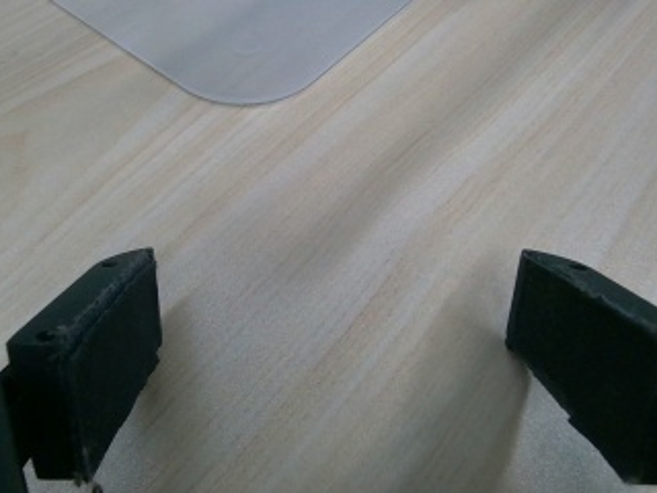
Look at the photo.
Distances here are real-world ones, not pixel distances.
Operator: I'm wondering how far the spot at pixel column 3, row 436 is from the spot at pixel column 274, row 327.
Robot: 92 mm
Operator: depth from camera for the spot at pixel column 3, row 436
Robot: 49 mm
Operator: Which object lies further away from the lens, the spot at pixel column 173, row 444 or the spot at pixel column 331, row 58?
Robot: the spot at pixel column 331, row 58
